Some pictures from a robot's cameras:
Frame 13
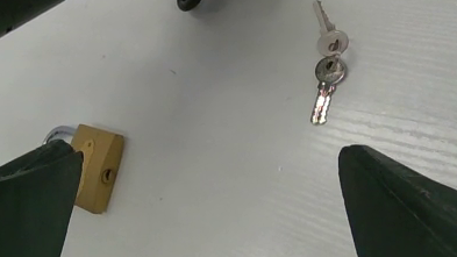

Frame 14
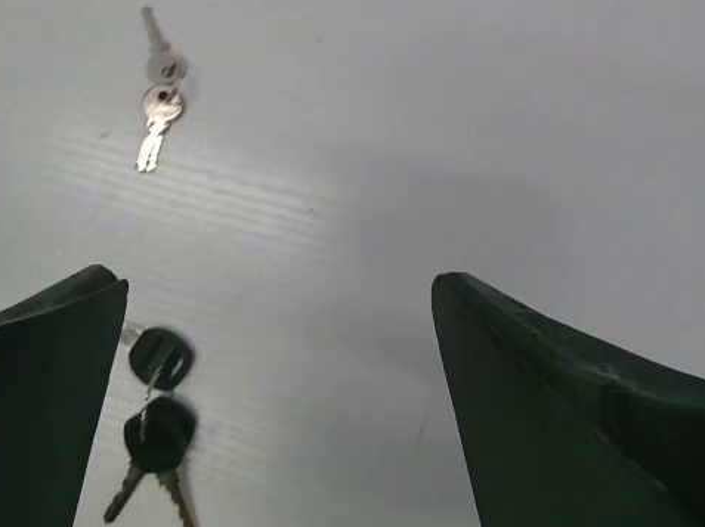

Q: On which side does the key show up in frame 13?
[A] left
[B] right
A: B
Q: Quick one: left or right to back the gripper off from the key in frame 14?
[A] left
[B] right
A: B
